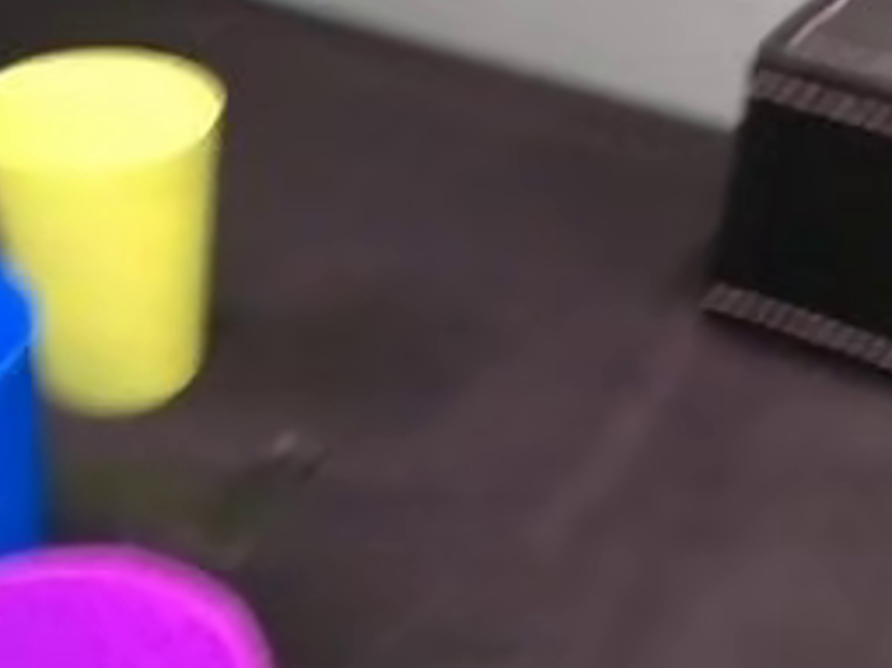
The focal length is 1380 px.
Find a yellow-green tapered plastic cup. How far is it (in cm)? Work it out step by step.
Location: (110, 131)
Endpoints: (90, 50), (90, 410)
Span in the image = 410 − 50 = 360 px
Physical span ≈ 9.9 cm
Distance = focal length × physical span / span in the image = 1380 × 9.9 / 360 = 38.0 cm
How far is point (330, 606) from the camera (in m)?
0.34
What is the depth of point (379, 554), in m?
0.35
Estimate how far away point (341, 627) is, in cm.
33.0
